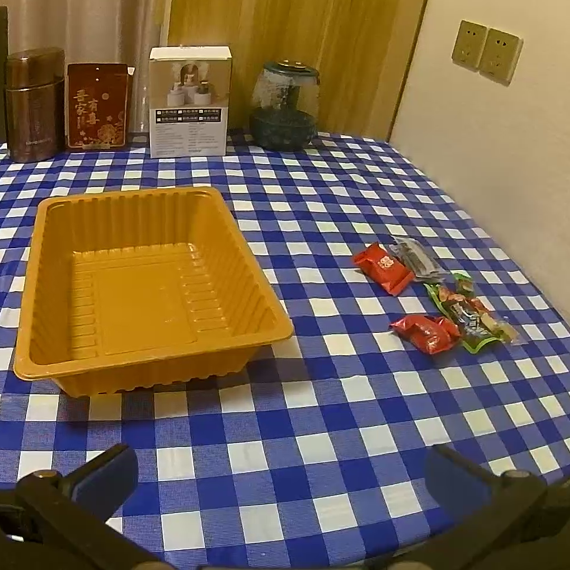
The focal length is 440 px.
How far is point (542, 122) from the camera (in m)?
0.509
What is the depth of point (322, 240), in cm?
56.4
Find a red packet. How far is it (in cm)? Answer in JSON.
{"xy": [376, 262], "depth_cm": 50.3}
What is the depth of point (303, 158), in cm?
76.0
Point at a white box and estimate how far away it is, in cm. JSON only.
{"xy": [190, 79], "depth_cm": 60.2}
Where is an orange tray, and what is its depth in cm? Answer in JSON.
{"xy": [147, 288], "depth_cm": 44.8}
